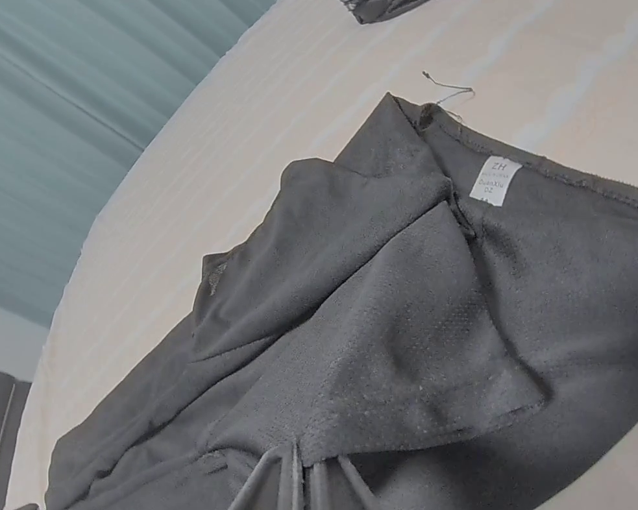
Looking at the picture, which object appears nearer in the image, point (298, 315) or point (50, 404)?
point (298, 315)

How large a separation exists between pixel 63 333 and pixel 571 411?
95.0 centimetres

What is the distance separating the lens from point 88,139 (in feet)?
4.617

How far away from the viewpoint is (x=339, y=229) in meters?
0.186

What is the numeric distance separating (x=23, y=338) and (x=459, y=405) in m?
2.737

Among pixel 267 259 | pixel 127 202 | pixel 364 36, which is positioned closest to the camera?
pixel 267 259

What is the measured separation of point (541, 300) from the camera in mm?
108

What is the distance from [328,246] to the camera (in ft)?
0.587

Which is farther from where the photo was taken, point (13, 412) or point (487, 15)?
point (13, 412)

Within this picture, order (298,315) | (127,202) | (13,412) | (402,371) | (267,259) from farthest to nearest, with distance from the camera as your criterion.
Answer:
(13,412)
(127,202)
(267,259)
(298,315)
(402,371)

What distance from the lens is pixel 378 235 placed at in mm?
156

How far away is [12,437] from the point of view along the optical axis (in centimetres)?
138.6

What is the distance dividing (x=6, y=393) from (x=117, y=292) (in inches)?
82.69

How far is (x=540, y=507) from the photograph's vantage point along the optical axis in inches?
3.08

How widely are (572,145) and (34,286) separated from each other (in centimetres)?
259.9

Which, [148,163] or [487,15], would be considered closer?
[487,15]

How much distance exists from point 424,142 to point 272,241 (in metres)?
0.113

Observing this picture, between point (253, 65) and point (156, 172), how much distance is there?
0.355 m

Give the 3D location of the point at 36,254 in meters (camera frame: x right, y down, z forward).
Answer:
(-1.724, -0.023, 1.657)

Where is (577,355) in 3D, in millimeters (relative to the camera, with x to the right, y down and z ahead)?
(83, 31, 90)

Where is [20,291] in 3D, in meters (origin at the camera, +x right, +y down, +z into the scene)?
(-1.998, 0.223, 1.750)

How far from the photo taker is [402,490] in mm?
103

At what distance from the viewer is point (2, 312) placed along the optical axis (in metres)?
1.740
